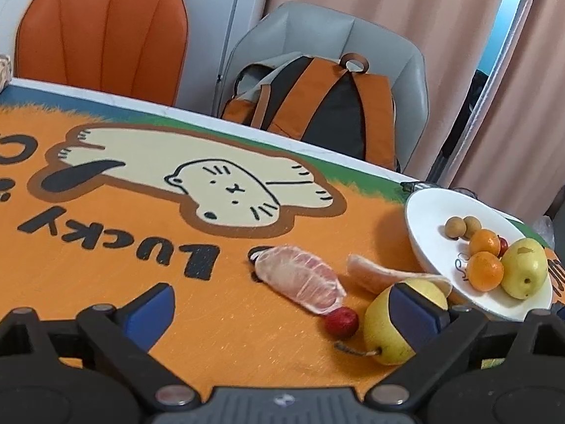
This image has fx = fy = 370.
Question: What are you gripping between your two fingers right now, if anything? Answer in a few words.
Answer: Nothing is gripped.

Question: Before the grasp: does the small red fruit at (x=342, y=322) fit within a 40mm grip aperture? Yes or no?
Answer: Yes

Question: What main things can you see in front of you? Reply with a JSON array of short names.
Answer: ["orange tabletop cover with a cat drawing", "pale pink peeled fruit segment", "small red fruit", "yellow pear-like fruit", "white dish with fruit", "orange and black backpack", "orange chair", "grey chair", "curtains"]

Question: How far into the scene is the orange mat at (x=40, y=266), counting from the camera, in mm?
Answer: It's 240mm away.

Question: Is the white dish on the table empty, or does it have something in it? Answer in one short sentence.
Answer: The white dish has several pieces of fruit in it.

